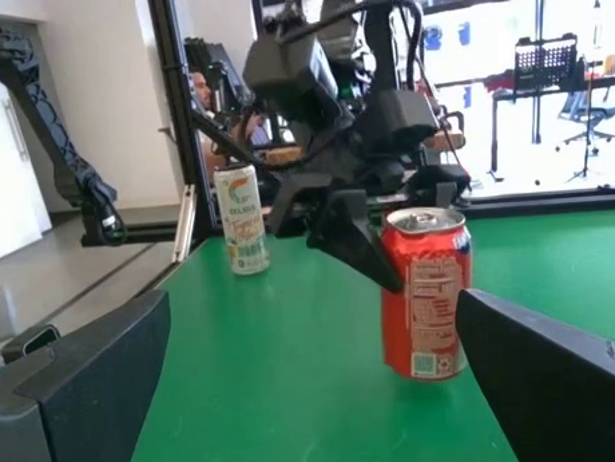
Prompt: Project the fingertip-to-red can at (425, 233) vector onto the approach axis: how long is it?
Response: 0.178 meters.

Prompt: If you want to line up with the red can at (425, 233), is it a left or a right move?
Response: Right.

